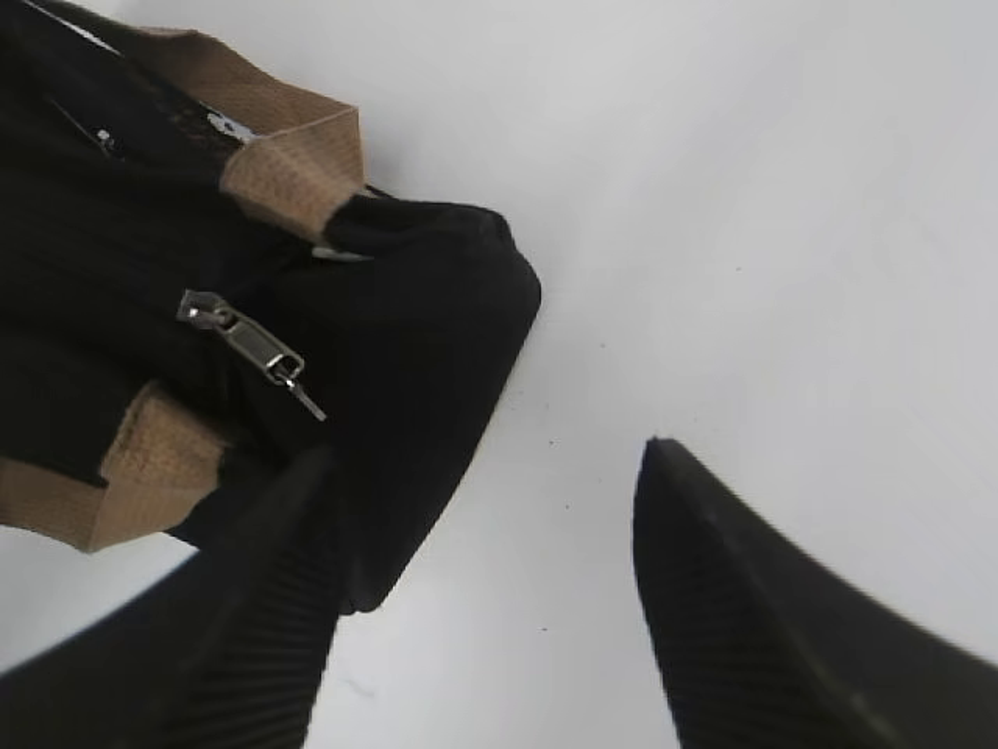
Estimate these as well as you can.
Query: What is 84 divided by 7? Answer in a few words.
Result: It is 12.
Query: Sideways adjustment for the zipper at pixel column 251, row 348? In centimeters, please.
Result: Left 5.3 cm.
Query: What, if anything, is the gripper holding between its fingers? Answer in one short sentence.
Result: The gripper's fingers are open and nothing appears to be held between them.
Query: By how much should the gripper move forward to bring its tips level with the zipper at pixel column 251, row 348? In centimeters, please.
Result: About 5.7 cm.
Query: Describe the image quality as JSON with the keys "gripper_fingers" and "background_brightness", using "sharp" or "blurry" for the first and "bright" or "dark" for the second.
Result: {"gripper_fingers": "blurry", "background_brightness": "bright"}
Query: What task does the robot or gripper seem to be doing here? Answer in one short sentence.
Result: It seems to be reaching toward a black fabric item with tan straps, perhaps to work its zipper or move it.
